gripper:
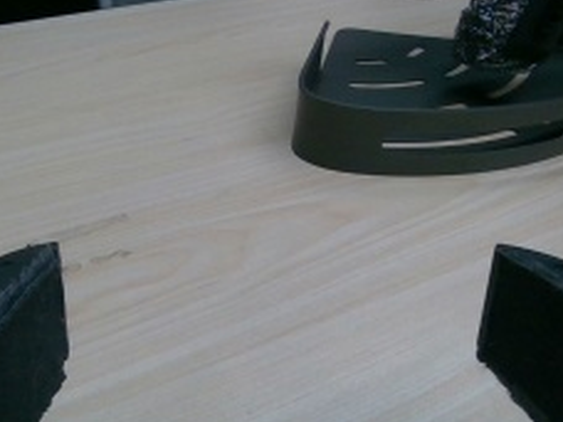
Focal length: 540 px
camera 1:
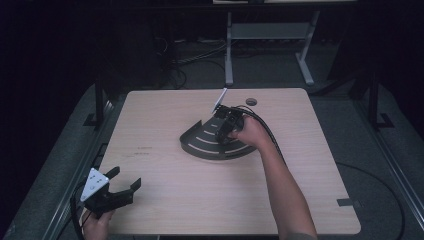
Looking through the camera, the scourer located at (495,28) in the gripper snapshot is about 0.345m away.
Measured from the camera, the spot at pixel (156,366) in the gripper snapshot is 0.200m away.
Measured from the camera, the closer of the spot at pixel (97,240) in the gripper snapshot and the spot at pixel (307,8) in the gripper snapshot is the spot at pixel (97,240) in the gripper snapshot.
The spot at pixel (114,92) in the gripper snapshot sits 0.371m from the camera.
